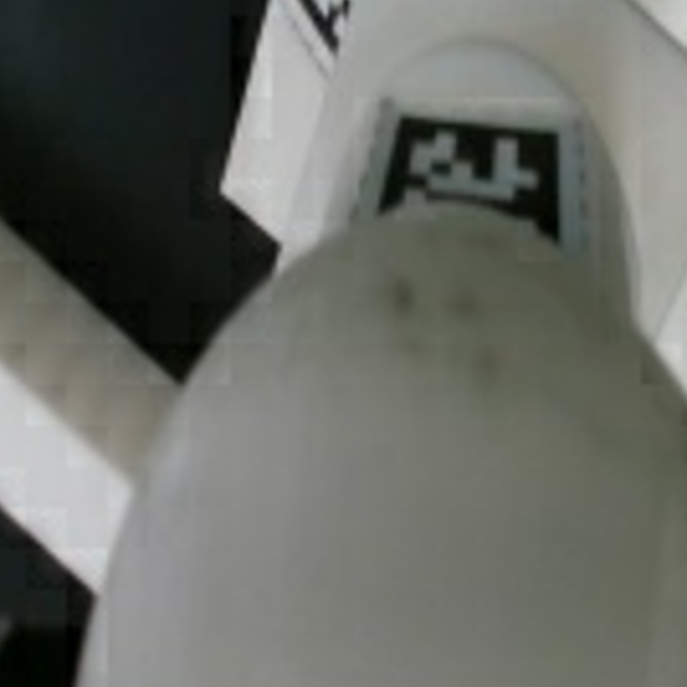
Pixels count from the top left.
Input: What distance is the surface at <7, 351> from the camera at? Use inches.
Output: 7.4 in.
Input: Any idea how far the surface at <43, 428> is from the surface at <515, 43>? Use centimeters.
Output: 12.0 cm.
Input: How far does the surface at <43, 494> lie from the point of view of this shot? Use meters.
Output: 0.190 m.
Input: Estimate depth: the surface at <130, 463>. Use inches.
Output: 7.5 in.
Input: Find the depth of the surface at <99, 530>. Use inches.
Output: 7.5 in.
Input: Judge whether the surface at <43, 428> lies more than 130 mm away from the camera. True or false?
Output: True.
